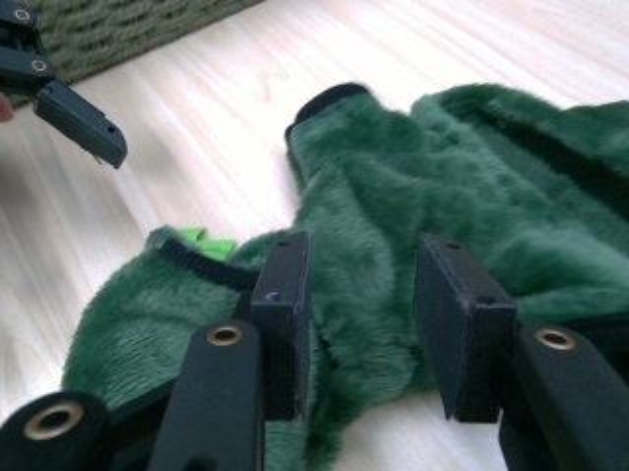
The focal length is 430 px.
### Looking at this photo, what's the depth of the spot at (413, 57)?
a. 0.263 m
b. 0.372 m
a. 0.263 m

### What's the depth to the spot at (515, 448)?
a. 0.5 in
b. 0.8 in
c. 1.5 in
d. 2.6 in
d. 2.6 in

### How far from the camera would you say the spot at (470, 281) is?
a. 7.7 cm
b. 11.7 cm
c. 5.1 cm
a. 7.7 cm

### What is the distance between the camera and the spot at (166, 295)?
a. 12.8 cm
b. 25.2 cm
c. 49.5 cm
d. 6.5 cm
a. 12.8 cm

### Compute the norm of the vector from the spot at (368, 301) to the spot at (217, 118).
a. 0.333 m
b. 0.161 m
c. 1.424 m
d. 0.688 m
b. 0.161 m

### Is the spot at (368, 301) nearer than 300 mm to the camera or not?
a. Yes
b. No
a. Yes

